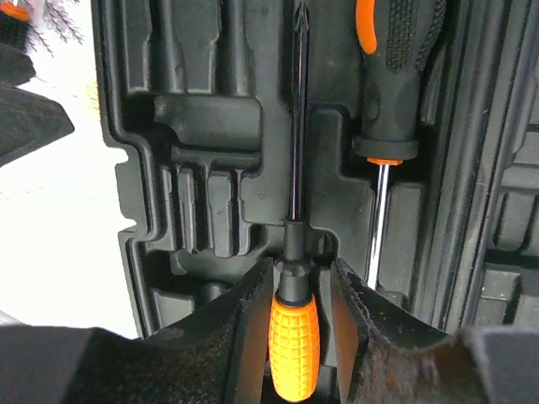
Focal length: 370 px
Operator: Compute the distance along the gripper's forward axis from the finger tips to the orange-and-black screwdriver at (398,23). Measure in cm.
Robot: 4.5 cm
Operator: what is distance of the slim screwdriver at (294,335) to the camera
Measure in cm.
Robot: 17.3 cm
Operator: Identify whether the orange-and-black screwdriver at (398,23) is left or right of the gripper in the image.
Robot: right
